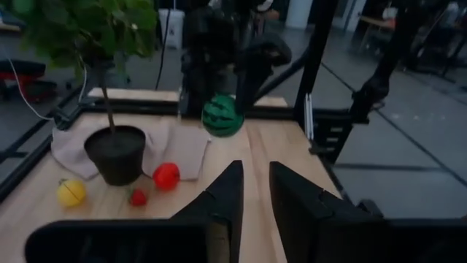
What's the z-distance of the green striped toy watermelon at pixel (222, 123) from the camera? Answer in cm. 32.4 cm
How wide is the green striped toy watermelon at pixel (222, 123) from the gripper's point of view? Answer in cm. 5.0 cm
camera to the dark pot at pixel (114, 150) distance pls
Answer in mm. 495 mm
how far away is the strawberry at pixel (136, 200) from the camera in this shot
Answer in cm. 48.0 cm
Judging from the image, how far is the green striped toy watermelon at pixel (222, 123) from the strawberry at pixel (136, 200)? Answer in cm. 28.5 cm
